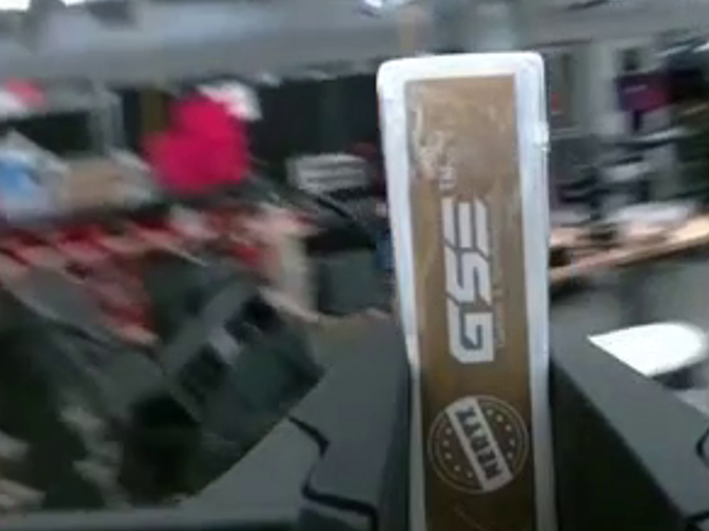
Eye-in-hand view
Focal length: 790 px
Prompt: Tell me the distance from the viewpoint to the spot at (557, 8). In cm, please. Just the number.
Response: 456.6

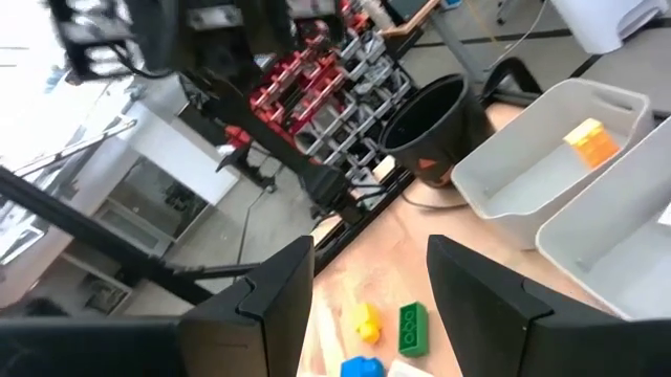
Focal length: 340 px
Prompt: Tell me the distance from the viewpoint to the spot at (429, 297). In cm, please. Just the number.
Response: 47.7

